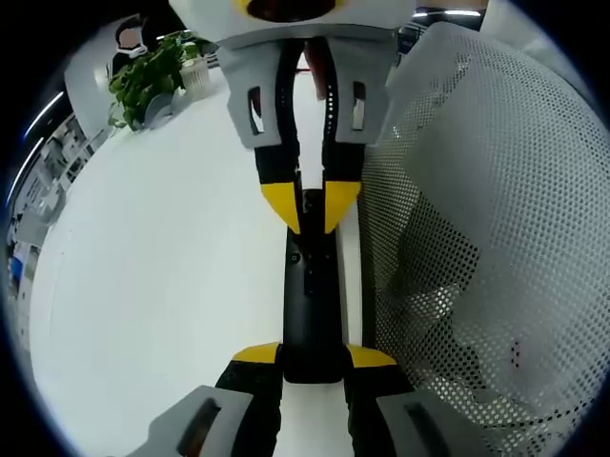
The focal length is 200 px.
- Can you tell how far the white table @ (x=162, y=248) is from the camera? Roughly is fine. Not visible? Then just say "not visible".
- 16 centimetres.
- Quick one: depth of point (x=217, y=288)? Roughly is fine.
- 14 centimetres.
- Looking at this photo, what's the depth of point (x=217, y=169)? Roughly is fine.
- 21 centimetres.
